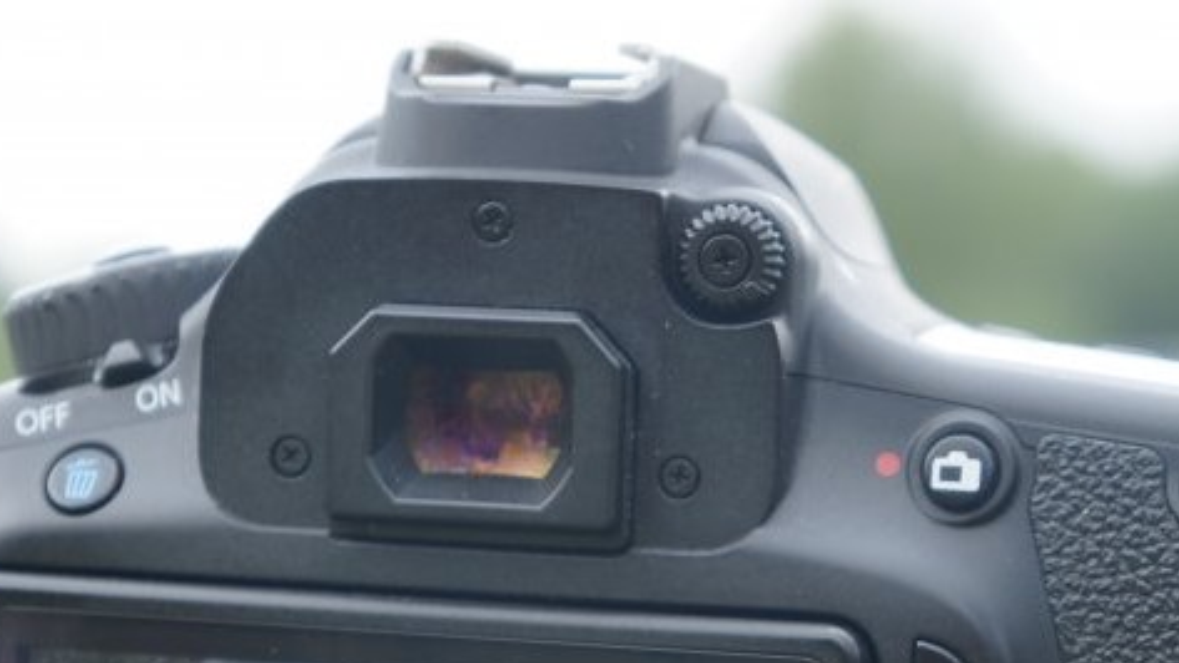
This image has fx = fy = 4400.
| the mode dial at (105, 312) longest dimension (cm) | 2 |
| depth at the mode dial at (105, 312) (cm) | 36 |
